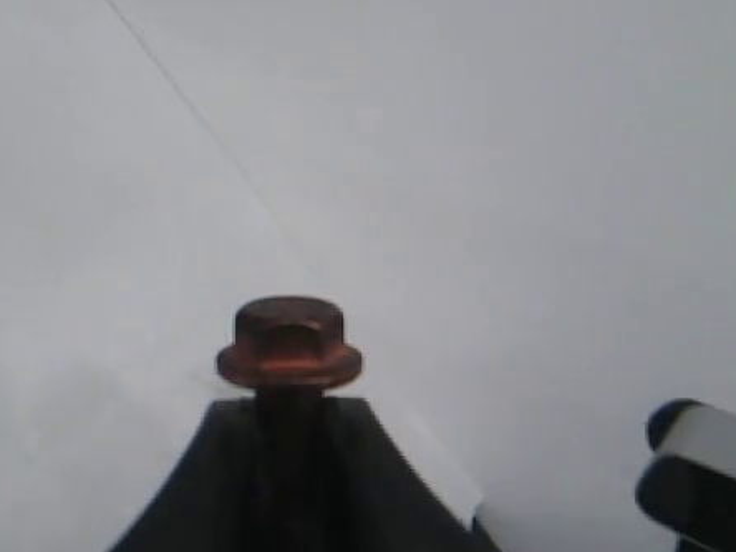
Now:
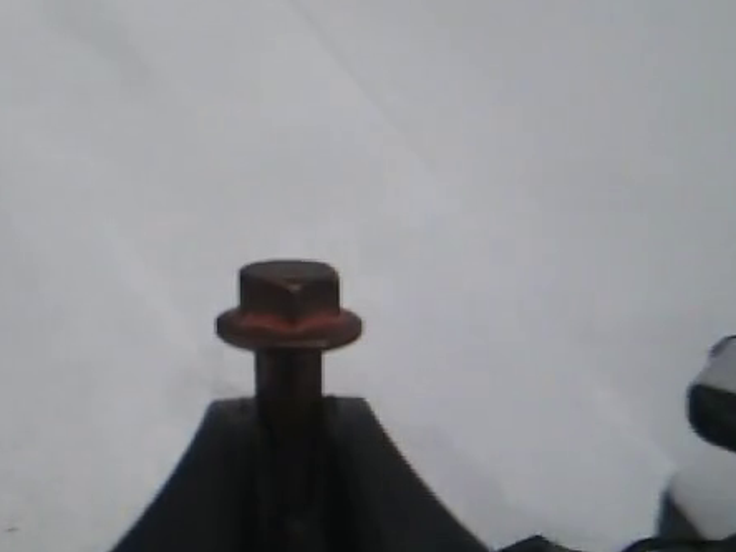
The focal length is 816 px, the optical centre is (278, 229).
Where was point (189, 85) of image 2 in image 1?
[15, 118]
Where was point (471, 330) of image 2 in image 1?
hidden
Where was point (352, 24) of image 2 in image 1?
[188, 58]
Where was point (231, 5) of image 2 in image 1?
[61, 28]
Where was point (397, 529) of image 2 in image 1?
on the gripper
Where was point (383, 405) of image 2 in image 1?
hidden
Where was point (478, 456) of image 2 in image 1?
hidden
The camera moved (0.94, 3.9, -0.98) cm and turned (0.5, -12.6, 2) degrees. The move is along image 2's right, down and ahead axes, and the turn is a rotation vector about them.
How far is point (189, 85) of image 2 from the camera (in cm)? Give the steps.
Match in image 1: (15, 118)
Lens distortion: small
With the camera's turn undone = (15, 118) rotated by (-0.5, 12.6, -2) degrees = (200, 136)
Parallax in y = 136 - 85 = 51 px
Pixels from centre = 136 - 229 = -93 px
Depth = (focal length * move down - pixels from centre * move ahead) / parallax = (816 * 3.9 - (-93) * (-0.98)) / 51 = (3182.4 - 91.14) / 51 = 3091.26 / 51 = 60.6 cm
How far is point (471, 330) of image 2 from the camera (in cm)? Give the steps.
Match in image 1: hidden, so can't triangulate
Depth by eye ≈ 63.1 cm
